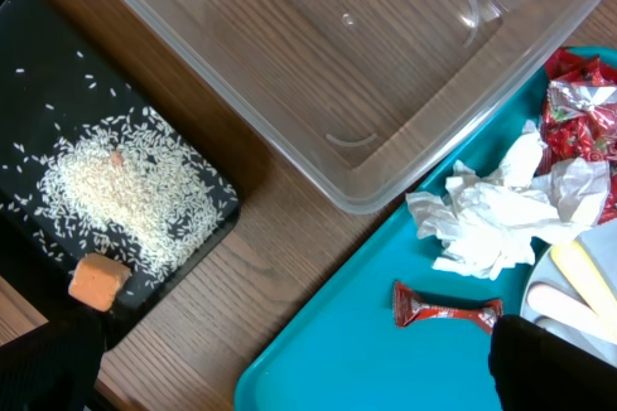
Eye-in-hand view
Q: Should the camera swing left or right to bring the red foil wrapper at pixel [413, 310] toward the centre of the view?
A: right
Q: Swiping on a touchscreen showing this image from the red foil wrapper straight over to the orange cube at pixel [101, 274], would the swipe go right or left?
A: left
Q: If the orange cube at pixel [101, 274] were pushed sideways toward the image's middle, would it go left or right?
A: right
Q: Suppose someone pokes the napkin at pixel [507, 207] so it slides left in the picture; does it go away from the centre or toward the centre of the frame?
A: toward the centre
